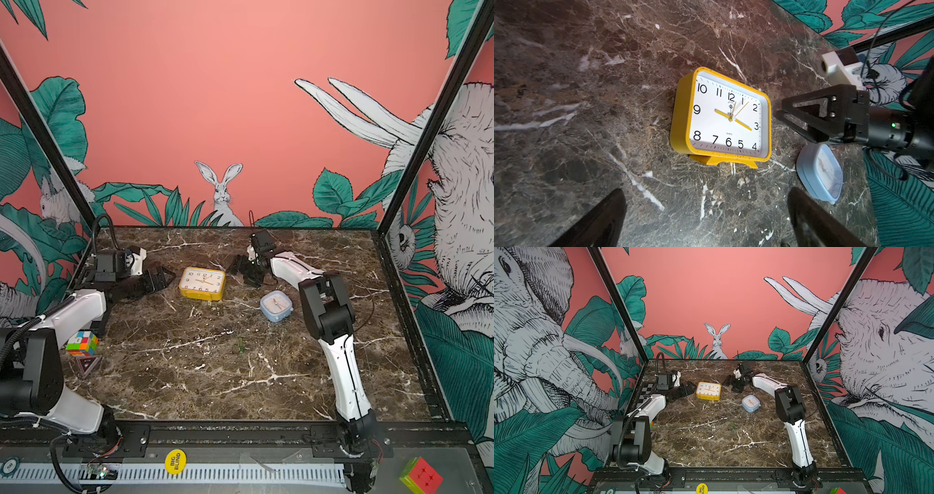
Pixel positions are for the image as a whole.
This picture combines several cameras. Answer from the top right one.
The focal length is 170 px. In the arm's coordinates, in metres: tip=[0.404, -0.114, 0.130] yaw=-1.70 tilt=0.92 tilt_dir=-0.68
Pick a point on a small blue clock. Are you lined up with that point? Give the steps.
Small blue clock: at (819, 171)
Where the gripper would land if lowered vertically: (647, 174)
Gap right in the image ≈ 0.324 m
Gap up in the image ≈ -0.010 m
Image right, in the arm's axes = (cos(yaw), sin(yaw)) = (cos(-1.70), sin(-1.70)) = (-0.129, -0.992)
Image up, in the arm's axes = (-sin(yaw), cos(yaw)) = (0.992, -0.129)
Move = gap right · image right + gap up · image up = 0.324 · (-0.129, -0.992) + (-0.010) · (0.992, -0.129) = (-0.052, -0.320) m
New position = tip + move = (0.404, -0.114) + (-0.052, -0.320) = (0.352, -0.434) m
Length of the move = √((-0.052)² + (-0.320)²) = 0.324 m
Lined up (within 0.02 m)? 0.324 ≥ 0.02, so no
